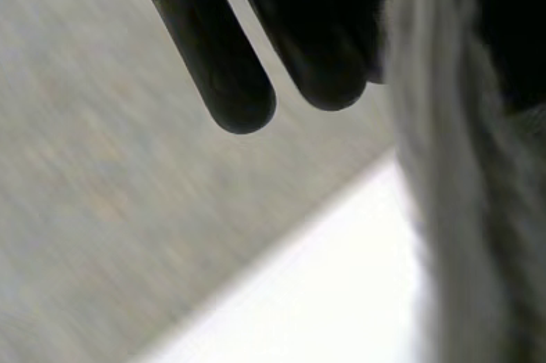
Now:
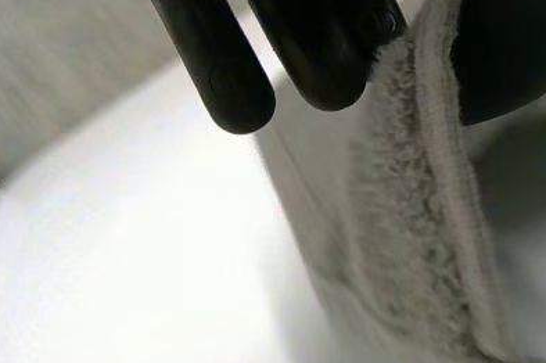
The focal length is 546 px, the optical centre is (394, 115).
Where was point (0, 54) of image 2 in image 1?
out of view
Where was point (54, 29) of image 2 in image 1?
out of view
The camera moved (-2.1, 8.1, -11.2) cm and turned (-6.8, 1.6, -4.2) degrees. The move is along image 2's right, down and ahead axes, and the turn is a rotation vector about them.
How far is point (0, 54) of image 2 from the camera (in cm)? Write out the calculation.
In image 1: out of view, so can't triangulate
Depth by eye ≈ 59.6 cm
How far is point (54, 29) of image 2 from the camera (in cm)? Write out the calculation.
In image 1: out of view, so can't triangulate
Depth by eye ≈ 60.9 cm
